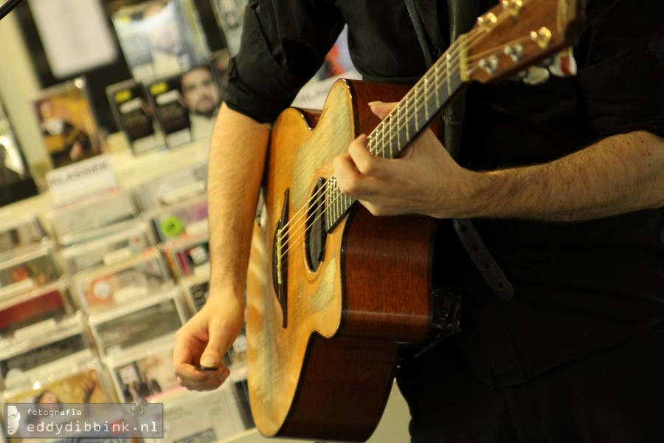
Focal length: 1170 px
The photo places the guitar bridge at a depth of 1.4 m.
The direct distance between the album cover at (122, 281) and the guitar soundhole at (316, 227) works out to 0.7 m.
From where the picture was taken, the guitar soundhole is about 1.2 m away.
